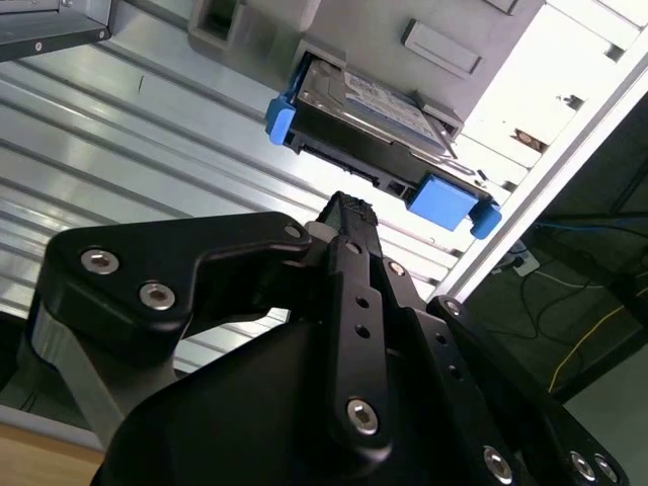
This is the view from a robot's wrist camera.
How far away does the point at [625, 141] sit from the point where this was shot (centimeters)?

112.4 cm

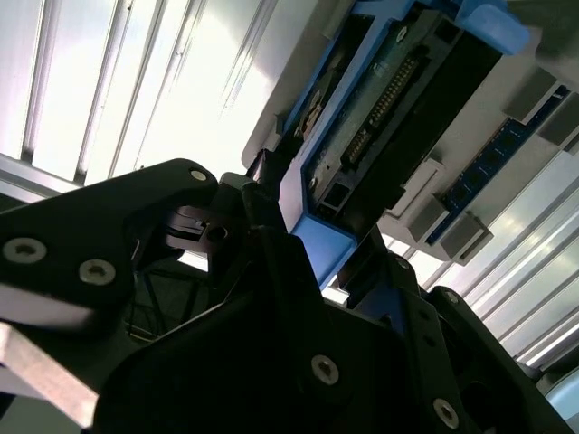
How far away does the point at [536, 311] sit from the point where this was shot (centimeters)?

36.5 cm

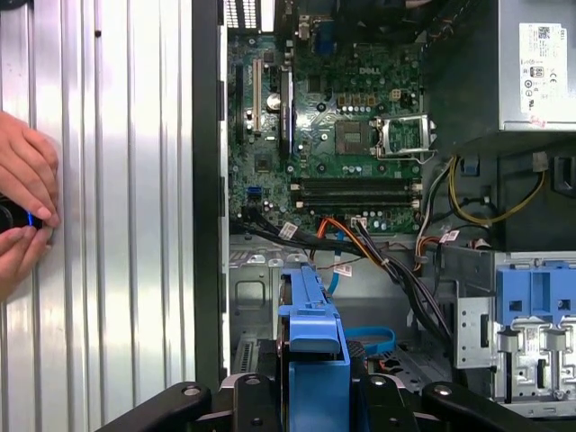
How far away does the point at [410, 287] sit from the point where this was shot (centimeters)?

36.8 cm

